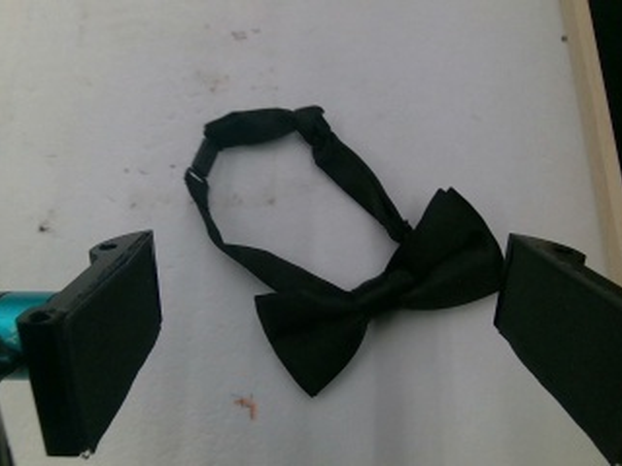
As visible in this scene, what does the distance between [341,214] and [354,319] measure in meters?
0.051

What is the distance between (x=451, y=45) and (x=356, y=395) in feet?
0.566

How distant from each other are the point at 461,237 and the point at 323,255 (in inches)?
2.30

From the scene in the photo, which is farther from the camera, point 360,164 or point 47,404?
point 360,164

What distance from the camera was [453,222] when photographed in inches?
6.99

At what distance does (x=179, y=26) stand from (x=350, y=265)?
166mm

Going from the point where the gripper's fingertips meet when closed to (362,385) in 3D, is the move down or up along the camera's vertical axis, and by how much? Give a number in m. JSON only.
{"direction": "down", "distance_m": 0.056}

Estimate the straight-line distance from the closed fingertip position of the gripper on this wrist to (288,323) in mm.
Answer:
64

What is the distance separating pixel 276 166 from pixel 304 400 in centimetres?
10.8

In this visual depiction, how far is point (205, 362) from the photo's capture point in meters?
0.184

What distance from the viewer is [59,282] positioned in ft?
0.659

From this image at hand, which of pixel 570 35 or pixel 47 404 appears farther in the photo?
pixel 570 35

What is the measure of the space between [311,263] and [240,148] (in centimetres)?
6.9

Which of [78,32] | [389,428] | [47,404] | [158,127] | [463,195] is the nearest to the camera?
[47,404]

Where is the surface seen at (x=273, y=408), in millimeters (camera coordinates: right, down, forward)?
(-16, 74, 177)

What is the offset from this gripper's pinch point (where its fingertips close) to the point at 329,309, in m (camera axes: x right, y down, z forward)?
(0.004, 0.023, 0.054)

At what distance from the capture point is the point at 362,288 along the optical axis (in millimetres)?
172

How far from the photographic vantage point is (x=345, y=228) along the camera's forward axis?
194 millimetres

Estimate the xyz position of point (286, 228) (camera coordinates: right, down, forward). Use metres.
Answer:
(-0.012, -0.002, 0.196)

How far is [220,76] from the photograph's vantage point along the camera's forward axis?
0.222 m

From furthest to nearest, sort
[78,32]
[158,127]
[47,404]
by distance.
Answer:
[78,32] → [158,127] → [47,404]

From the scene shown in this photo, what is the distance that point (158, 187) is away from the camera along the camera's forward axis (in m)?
0.209

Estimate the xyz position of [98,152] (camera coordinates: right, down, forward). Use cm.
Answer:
(-11.4, -4.3, 21.8)

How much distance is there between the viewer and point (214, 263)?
196 millimetres

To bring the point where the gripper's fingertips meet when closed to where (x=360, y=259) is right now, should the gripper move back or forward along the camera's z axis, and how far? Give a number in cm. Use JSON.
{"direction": "forward", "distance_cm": 7.6}

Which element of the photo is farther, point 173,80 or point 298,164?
point 173,80

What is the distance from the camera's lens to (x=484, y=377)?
173 millimetres
